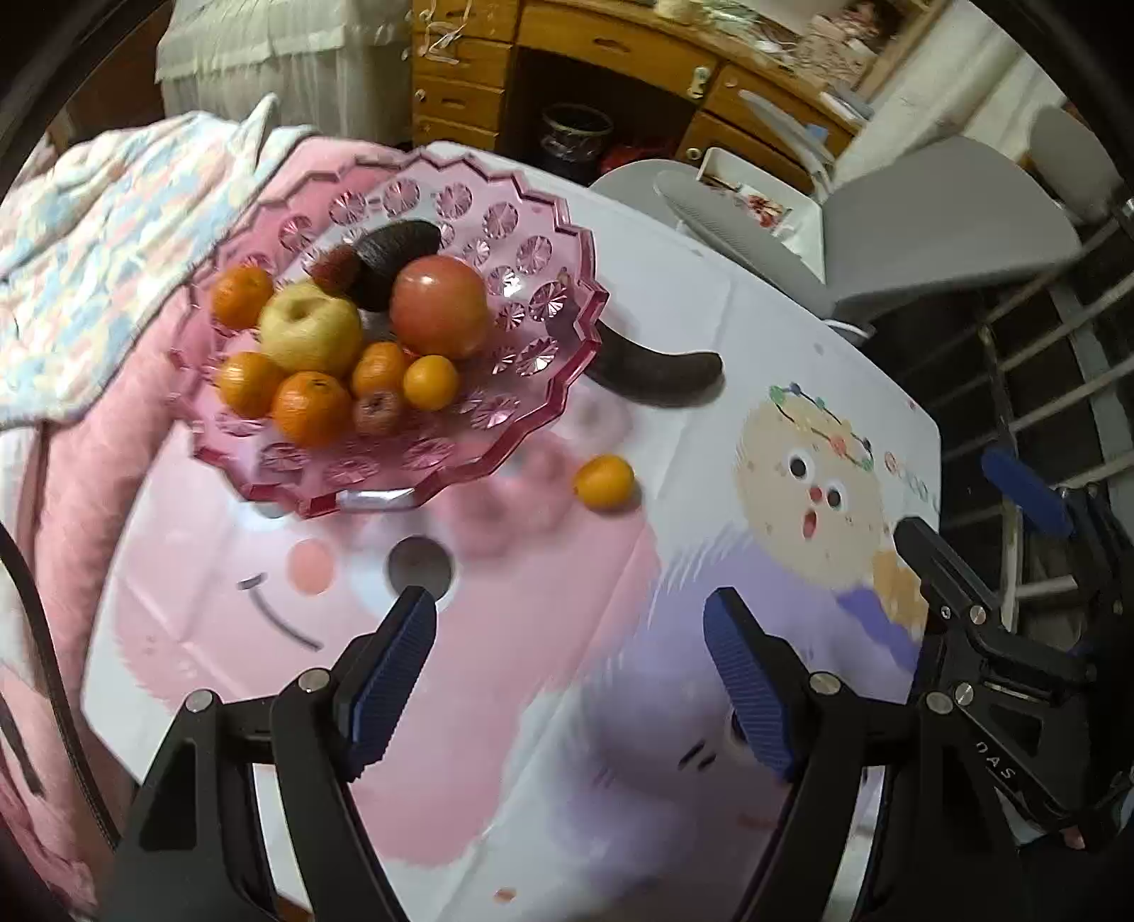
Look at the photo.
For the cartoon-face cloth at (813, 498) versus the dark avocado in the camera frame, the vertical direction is down.
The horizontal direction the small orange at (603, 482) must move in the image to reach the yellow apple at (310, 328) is left.
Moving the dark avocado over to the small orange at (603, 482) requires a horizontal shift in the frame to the right.
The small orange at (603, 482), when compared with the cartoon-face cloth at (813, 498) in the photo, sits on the left.
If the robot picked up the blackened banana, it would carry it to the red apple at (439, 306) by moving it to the left in the frame.
